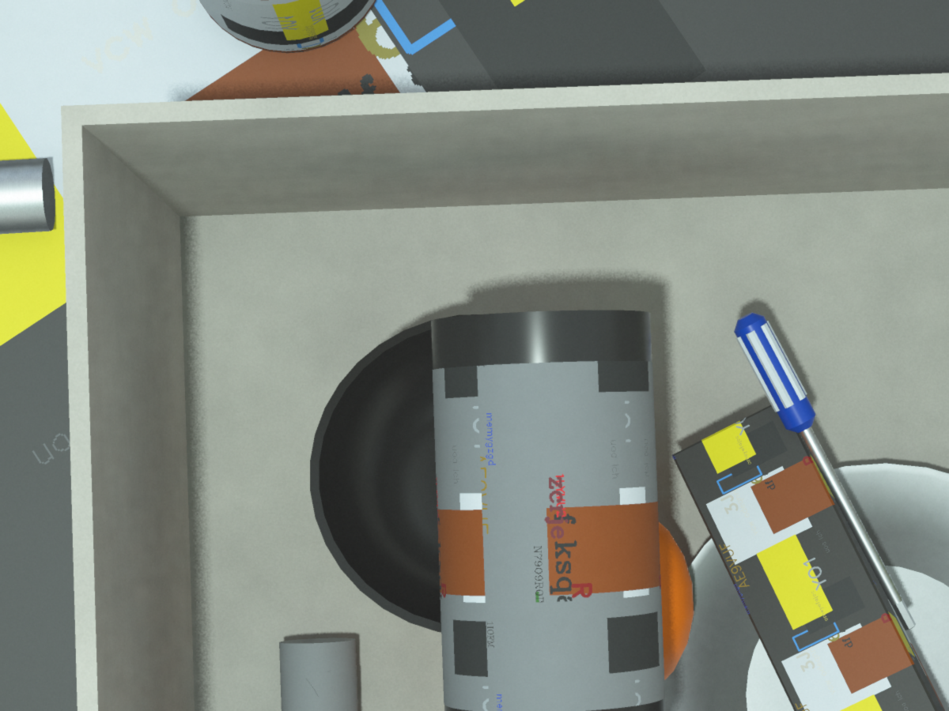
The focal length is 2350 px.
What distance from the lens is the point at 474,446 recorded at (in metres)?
0.690

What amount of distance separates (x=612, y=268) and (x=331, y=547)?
0.174 m

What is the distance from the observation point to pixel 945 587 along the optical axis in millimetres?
854

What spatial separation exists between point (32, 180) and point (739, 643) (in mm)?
305

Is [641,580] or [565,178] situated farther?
[565,178]

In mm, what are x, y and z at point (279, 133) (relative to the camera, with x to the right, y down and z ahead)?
(-56, -64, 676)

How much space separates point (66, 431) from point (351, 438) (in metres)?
0.138

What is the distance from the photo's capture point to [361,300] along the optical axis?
864mm

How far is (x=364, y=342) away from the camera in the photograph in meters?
0.863

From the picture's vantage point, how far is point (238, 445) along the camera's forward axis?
86.1cm

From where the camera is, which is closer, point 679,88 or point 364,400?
point 679,88

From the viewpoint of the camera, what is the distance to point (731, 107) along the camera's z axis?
660 millimetres

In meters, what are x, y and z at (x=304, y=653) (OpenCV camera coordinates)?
(-0.060, 0.106, 0.830)

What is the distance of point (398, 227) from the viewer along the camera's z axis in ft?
2.839

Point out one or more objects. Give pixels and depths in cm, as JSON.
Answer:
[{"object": "screwdriver", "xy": [800, 422], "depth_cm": 78.9}]

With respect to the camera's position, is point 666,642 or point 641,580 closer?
point 641,580

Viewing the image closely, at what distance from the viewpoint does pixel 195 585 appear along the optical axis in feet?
2.814

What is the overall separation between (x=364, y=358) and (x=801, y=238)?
0.607ft
